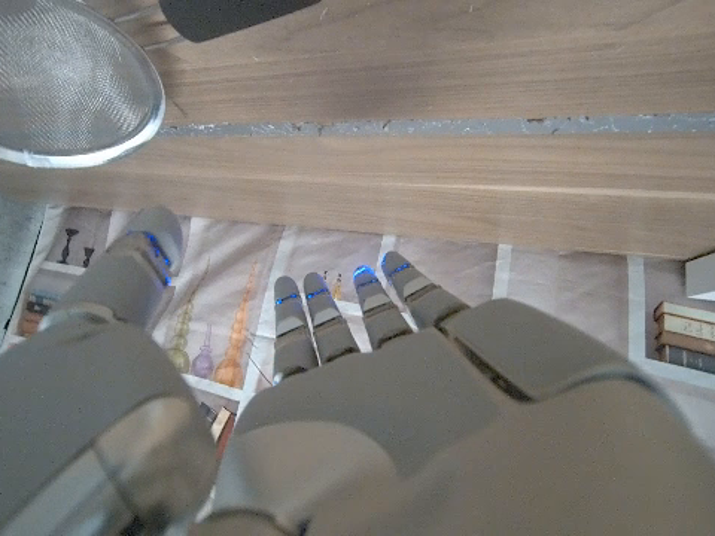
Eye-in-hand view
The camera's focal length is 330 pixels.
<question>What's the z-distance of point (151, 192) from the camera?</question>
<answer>approximately 0.544 meters</answer>
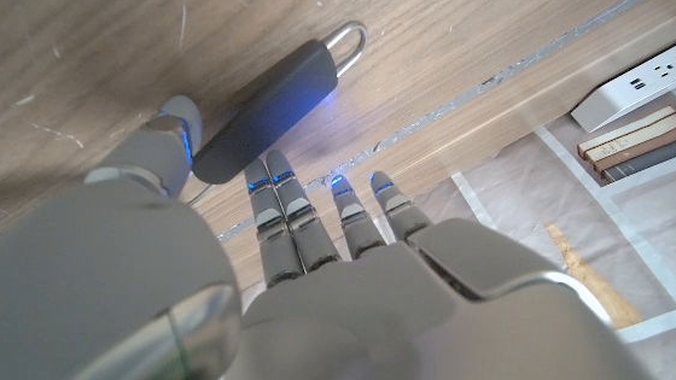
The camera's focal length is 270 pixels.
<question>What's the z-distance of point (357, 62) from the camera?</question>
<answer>approximately 0.158 meters</answer>
